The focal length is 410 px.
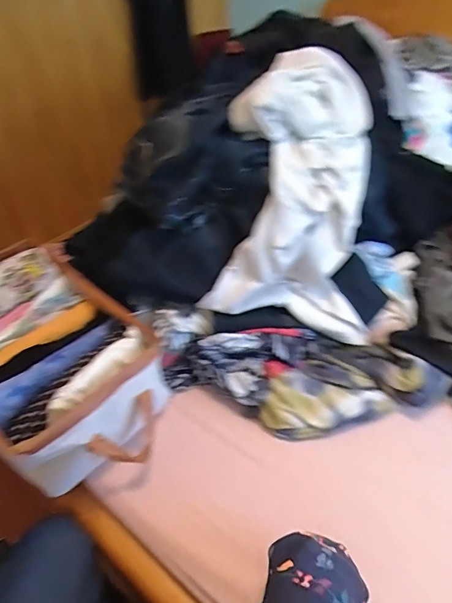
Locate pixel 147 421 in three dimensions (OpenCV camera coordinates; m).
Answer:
(-0.138, 0.212, 0.728)

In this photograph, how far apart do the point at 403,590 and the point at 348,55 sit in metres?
1.019

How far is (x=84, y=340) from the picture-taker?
77.8cm

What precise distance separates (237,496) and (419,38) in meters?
1.670

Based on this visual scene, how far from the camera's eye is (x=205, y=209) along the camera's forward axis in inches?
31.27

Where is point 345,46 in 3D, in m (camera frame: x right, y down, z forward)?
(0.258, -0.549, 0.884)

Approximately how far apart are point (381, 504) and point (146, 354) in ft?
1.587

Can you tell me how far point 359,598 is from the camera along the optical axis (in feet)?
1.675

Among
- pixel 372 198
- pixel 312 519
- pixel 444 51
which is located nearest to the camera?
pixel 312 519

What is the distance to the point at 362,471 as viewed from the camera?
2.404ft

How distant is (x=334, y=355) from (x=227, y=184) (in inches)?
15.67

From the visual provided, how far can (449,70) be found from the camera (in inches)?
59.00

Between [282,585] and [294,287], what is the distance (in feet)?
1.612

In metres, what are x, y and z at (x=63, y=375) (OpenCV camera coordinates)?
(-0.282, 0.129, 0.713)

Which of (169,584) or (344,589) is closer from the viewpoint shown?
(344,589)

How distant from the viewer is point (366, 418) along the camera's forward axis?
2.481 feet

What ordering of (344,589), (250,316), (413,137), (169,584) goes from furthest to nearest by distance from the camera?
(413,137), (250,316), (169,584), (344,589)

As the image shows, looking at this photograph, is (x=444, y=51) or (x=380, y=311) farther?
(x=444, y=51)

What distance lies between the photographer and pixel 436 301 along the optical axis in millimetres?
879

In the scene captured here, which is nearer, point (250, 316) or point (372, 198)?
point (250, 316)

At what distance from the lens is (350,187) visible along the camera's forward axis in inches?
30.81

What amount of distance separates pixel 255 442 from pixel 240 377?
118mm

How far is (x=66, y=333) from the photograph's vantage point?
0.803 m
